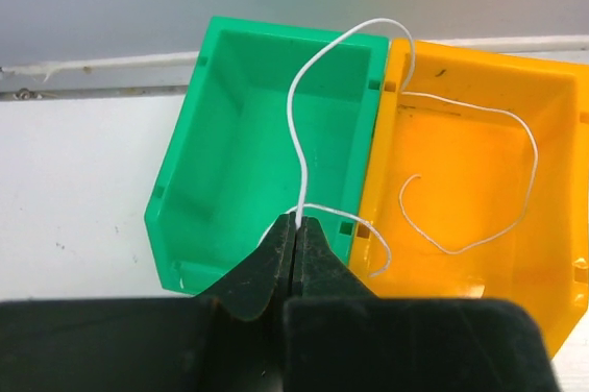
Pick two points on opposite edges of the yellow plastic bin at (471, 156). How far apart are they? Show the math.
True span ≈ 11.6 cm
Opposite edges: (368, 172), (587, 213)
Span in the image = sqrt((587 - 368)^2 + (213 - 172)^2) = 223 px
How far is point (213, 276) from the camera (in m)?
0.26
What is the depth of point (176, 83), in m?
0.36
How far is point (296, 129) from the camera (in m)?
0.32
